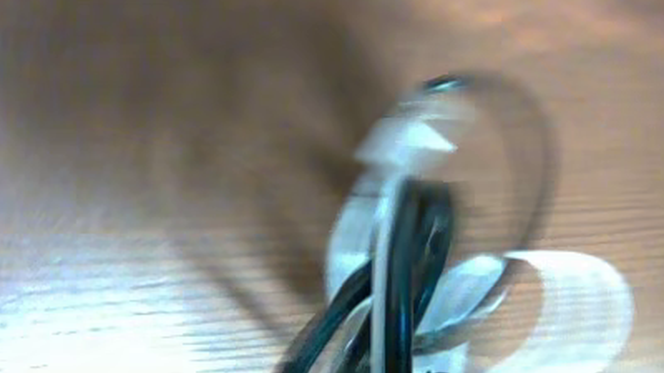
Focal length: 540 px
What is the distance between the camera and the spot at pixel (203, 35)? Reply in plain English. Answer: The camera sees the spot at pixel (203, 35) at a depth of 7.6 inches.
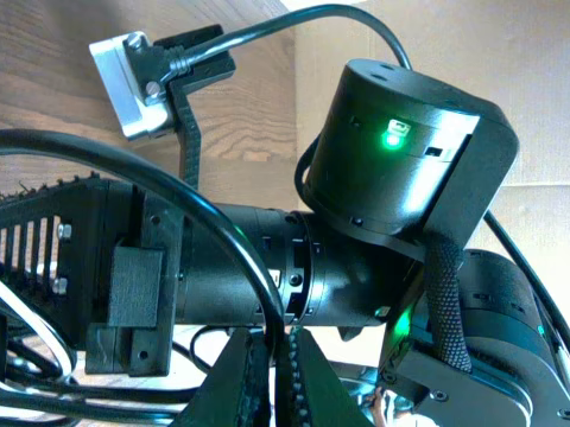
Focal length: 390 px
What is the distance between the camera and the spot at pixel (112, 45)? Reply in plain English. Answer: The camera sees the spot at pixel (112, 45) at a depth of 6.2 inches.
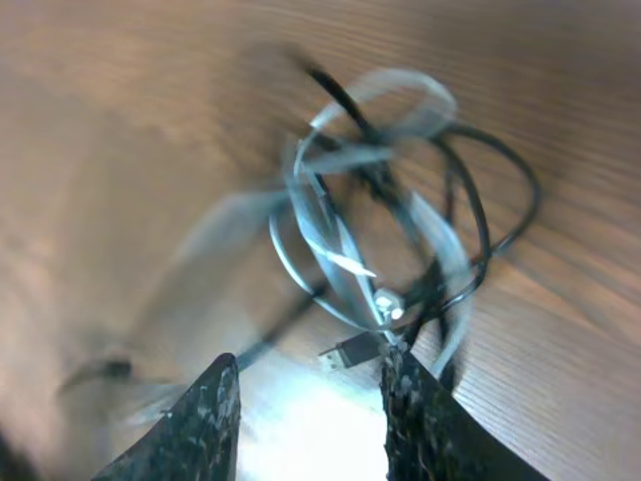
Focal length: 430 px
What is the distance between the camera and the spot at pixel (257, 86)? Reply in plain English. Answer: The camera sees the spot at pixel (257, 86) at a depth of 14.6 inches.
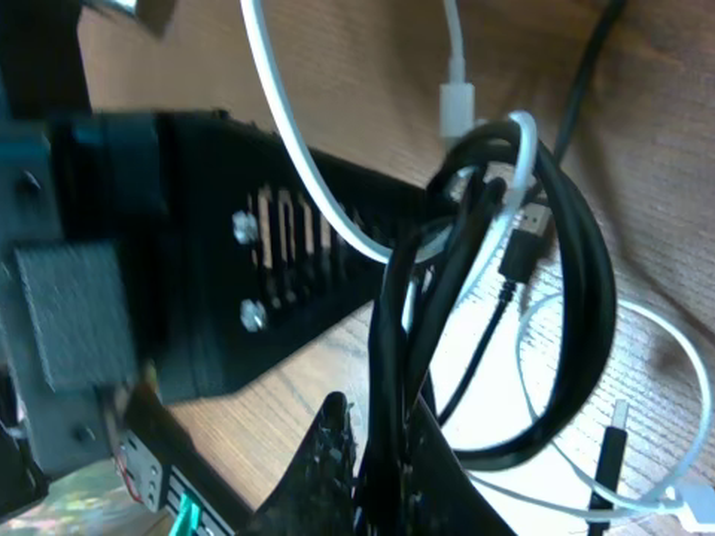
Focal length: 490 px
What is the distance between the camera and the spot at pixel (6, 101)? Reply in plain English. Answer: The camera sees the spot at pixel (6, 101) at a depth of 4.1 inches.
